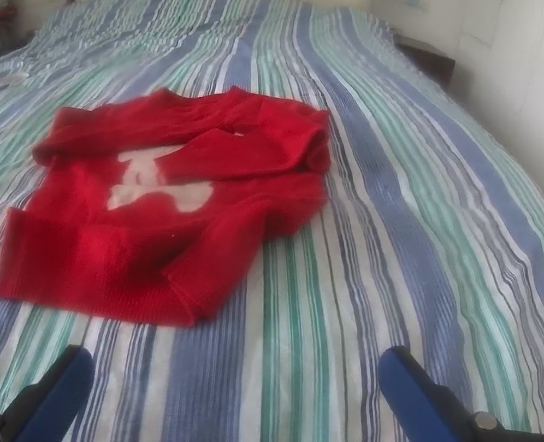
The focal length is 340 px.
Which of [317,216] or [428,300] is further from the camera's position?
[317,216]

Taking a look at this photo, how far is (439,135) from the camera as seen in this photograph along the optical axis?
539 mm

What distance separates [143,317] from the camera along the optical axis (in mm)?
231

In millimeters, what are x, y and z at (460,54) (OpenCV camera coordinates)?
(1220, -1071, 1698)

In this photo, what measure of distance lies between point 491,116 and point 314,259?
1.736 m

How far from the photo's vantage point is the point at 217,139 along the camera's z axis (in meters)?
0.415

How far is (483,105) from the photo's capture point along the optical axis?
5.001 feet

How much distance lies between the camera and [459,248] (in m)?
0.345

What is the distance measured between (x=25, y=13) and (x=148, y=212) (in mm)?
2397

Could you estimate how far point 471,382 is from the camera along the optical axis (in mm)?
219

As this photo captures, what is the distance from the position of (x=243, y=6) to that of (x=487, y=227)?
140.8 cm

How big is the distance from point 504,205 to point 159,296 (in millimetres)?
474

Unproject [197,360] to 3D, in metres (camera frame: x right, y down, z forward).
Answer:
(-0.050, 0.097, 0.214)

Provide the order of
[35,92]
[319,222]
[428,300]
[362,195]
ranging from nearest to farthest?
[428,300] < [319,222] < [362,195] < [35,92]

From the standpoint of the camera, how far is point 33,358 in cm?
19.0

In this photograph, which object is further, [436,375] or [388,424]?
[436,375]

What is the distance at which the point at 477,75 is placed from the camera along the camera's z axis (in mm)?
1553
